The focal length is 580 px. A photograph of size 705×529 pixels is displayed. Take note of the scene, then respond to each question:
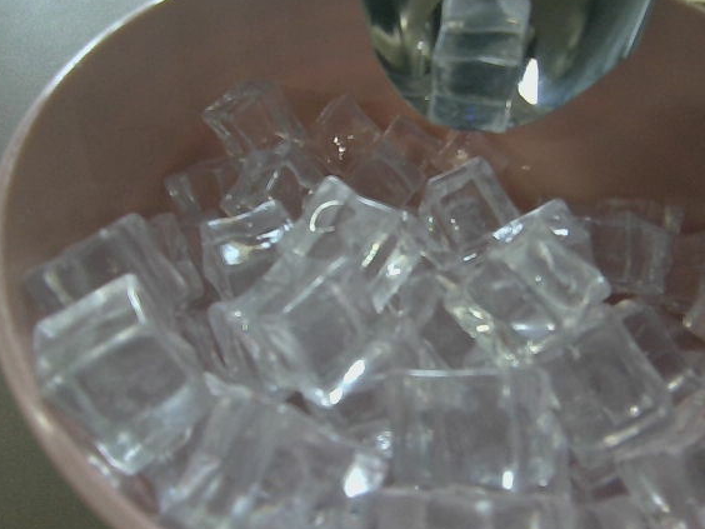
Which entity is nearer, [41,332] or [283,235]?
[41,332]

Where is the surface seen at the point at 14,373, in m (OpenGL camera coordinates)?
(-0.059, -0.019, -0.102)

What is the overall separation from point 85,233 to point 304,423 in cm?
8.2

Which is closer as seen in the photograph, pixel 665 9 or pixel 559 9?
pixel 559 9

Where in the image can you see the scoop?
(504,19)

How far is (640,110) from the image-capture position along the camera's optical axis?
0.196 metres

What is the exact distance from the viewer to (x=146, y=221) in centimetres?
16.6

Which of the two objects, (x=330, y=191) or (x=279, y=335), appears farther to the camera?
(x=330, y=191)

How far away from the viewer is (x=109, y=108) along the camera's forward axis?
0.166 meters

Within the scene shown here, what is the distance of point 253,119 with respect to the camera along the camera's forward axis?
206mm

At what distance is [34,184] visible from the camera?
136mm

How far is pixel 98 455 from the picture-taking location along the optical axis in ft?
0.329

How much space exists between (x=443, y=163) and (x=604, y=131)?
0.192 feet

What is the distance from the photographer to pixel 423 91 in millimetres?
172

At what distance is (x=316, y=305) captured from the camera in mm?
147

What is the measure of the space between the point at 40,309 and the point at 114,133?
0.067m

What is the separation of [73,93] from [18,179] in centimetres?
3.3

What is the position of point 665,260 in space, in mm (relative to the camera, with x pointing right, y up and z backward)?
(103, 1, -189)
